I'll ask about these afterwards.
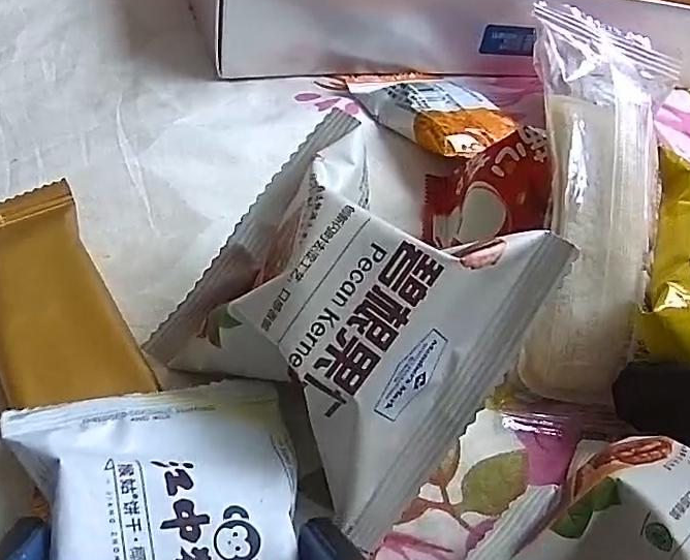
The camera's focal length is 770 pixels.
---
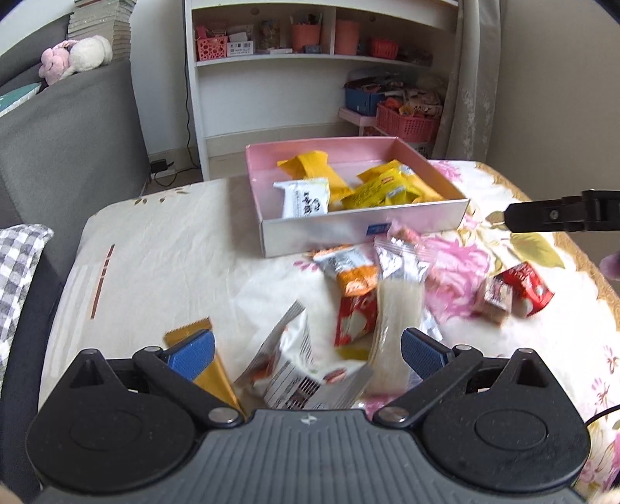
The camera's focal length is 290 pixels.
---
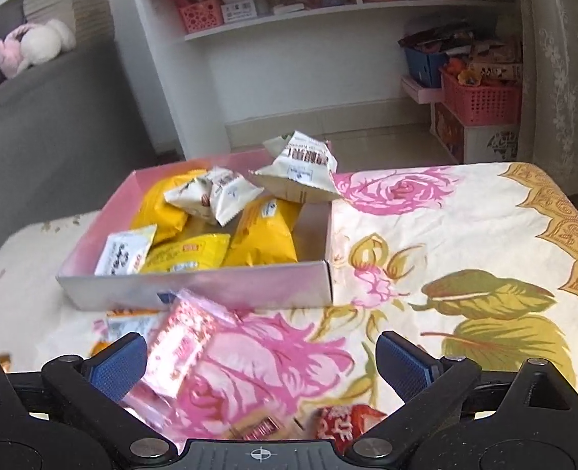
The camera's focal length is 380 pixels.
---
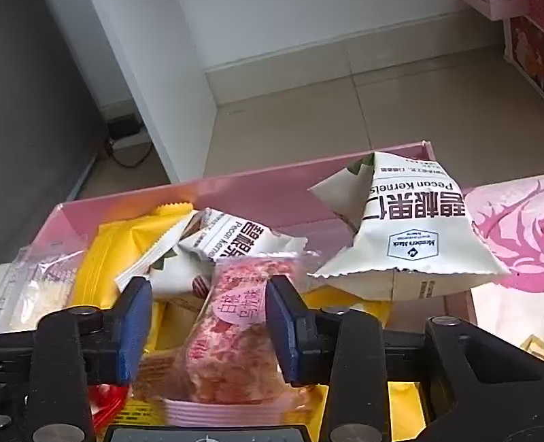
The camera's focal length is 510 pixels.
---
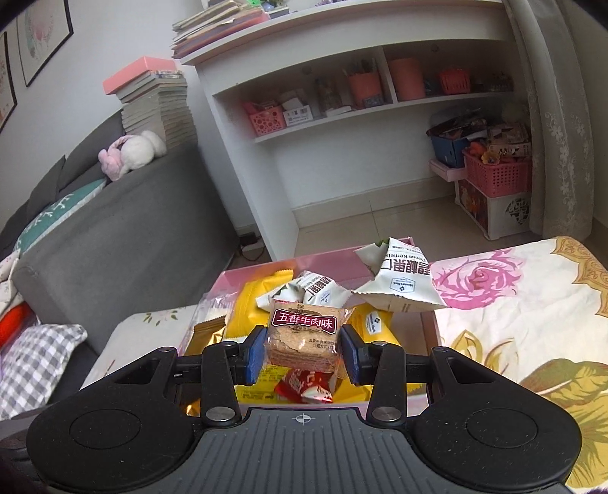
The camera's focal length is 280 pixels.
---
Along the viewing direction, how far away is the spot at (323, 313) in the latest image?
approx. 13.6 cm
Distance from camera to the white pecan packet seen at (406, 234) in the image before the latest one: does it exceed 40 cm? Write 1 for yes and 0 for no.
0
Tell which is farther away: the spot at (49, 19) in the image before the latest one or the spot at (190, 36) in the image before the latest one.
the spot at (190, 36) in the image before the latest one
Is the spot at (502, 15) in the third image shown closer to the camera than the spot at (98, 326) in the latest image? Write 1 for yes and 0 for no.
0
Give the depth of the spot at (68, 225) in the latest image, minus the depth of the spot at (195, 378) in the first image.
25.3 cm
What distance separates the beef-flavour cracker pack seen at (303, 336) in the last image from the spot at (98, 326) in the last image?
approx. 55.9 cm
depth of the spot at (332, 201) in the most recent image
approx. 117.4 cm
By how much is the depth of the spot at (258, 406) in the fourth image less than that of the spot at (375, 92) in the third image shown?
102.6 cm
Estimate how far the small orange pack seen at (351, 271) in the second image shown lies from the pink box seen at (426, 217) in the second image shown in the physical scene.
approx. 12.1 cm
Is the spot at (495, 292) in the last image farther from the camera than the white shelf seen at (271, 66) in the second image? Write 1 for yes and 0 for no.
0
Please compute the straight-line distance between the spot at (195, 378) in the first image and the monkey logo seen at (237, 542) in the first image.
approx. 5.6 cm
